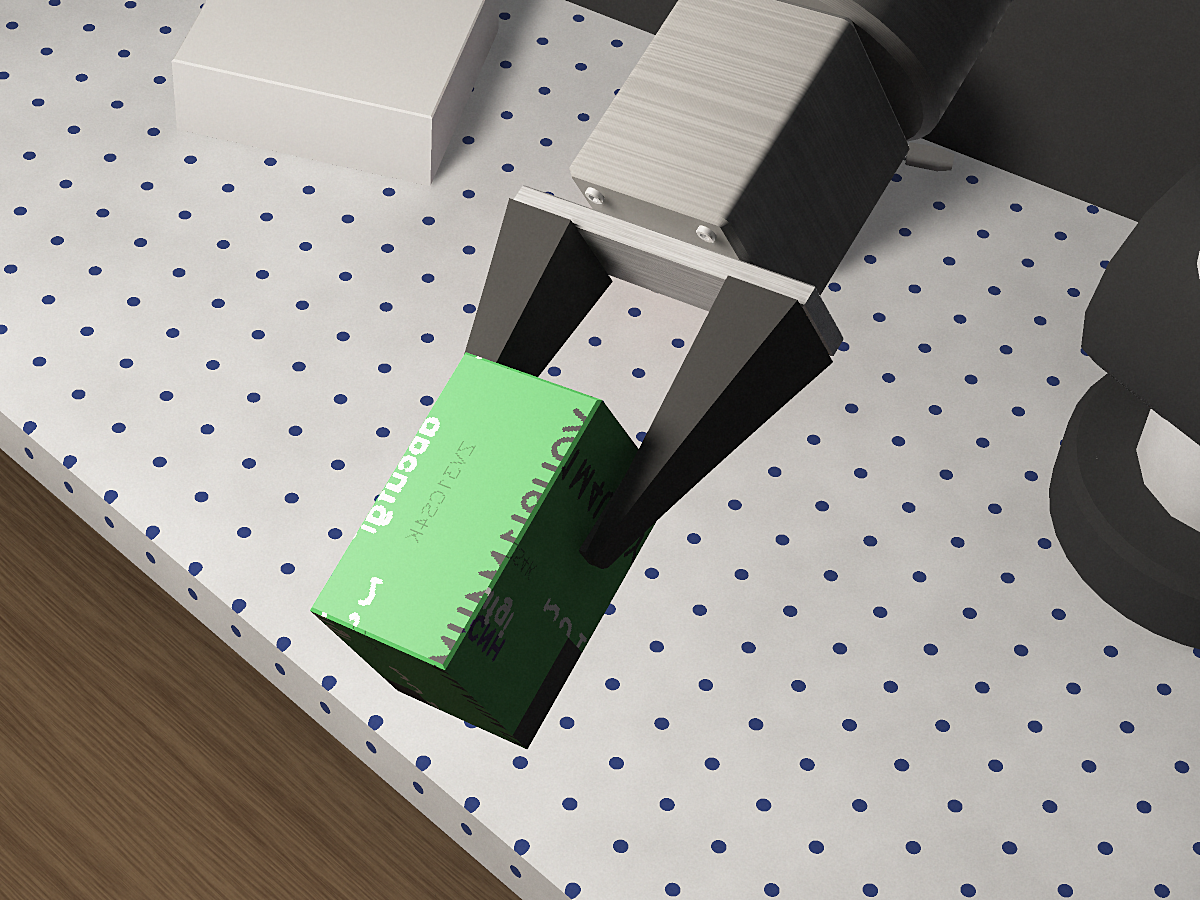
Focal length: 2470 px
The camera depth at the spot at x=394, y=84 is 103.4 cm.
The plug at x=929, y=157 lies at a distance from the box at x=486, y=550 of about 56.8 cm.
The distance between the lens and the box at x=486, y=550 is 55.8 cm.
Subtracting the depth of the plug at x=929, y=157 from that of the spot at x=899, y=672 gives -17.7 cm.
